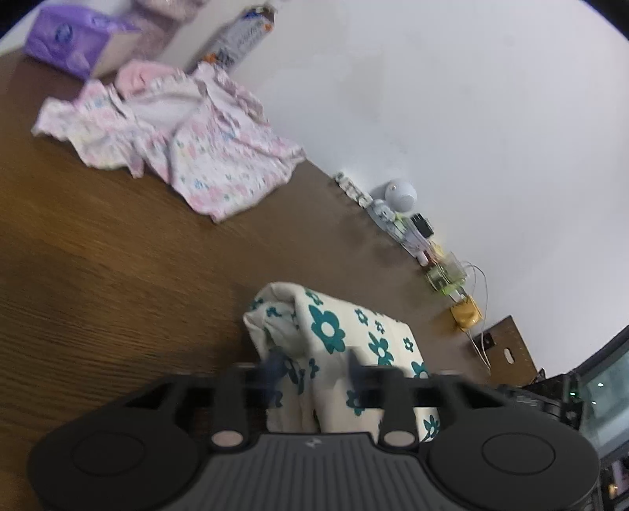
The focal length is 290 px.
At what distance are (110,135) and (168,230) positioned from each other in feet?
0.358

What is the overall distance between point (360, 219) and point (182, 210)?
1.493ft

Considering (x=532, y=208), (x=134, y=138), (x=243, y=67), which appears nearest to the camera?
(x=134, y=138)

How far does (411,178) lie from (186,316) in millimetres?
700

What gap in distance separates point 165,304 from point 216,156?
0.176 meters

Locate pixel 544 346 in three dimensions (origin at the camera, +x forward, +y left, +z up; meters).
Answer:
(1.258, -1.303, -0.351)

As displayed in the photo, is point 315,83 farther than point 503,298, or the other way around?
point 503,298

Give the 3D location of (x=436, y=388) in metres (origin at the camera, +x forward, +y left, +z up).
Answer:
(0.088, -0.041, -0.035)

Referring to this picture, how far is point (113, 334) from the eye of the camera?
0.419 ft

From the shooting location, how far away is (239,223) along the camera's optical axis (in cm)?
27.4

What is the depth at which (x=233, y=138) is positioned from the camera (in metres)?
0.314

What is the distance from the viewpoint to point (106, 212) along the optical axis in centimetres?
16.1

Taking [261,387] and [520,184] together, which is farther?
[520,184]

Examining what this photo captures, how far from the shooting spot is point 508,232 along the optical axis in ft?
3.146

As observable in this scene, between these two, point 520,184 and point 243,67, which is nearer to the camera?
point 243,67

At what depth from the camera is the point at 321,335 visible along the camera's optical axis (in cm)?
15.5

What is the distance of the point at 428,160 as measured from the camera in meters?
0.669

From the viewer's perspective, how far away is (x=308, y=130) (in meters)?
0.560

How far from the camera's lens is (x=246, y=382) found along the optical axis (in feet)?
0.323

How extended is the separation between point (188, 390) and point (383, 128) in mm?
662

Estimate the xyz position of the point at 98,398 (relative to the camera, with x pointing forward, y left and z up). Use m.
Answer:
(0.103, 0.103, -0.054)

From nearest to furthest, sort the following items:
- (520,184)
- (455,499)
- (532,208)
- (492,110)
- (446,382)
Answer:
(455,499) → (446,382) → (492,110) → (520,184) → (532,208)

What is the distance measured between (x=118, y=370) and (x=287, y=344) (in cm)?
9.3
